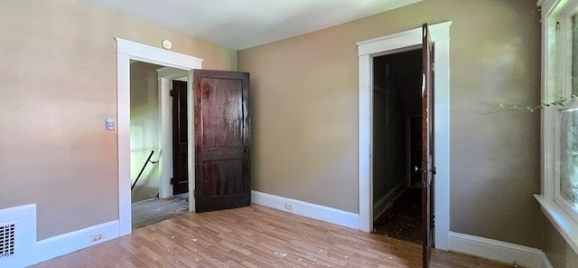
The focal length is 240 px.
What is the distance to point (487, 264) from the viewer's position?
2.06 meters

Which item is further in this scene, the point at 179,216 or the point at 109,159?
the point at 179,216

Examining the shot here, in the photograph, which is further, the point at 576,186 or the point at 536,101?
the point at 536,101

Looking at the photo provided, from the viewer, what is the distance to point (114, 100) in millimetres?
2650

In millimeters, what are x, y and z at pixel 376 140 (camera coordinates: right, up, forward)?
(1203, -94, 3357)

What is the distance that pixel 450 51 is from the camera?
7.52ft

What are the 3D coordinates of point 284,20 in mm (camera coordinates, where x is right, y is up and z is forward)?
(-58, 1325, 2842)

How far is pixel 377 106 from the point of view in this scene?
11.2 ft

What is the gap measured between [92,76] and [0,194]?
1243 mm

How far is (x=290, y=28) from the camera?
3.07 metres

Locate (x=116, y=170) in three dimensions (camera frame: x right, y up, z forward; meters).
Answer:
(-1.89, -0.40, 2.68)

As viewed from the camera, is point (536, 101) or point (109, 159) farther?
point (109, 159)

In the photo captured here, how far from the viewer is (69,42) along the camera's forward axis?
235cm

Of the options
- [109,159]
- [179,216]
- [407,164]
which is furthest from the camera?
[407,164]

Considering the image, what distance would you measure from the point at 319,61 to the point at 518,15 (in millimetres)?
1869

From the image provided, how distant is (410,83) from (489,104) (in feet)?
7.61

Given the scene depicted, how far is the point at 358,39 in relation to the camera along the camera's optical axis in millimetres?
2801

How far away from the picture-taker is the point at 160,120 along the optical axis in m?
4.30

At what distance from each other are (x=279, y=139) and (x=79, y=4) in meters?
2.63

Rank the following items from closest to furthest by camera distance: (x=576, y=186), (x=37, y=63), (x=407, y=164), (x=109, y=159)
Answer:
(x=576, y=186), (x=37, y=63), (x=109, y=159), (x=407, y=164)

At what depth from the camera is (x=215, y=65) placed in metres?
3.70

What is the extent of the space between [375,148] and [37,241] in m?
3.70

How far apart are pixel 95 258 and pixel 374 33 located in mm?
3562
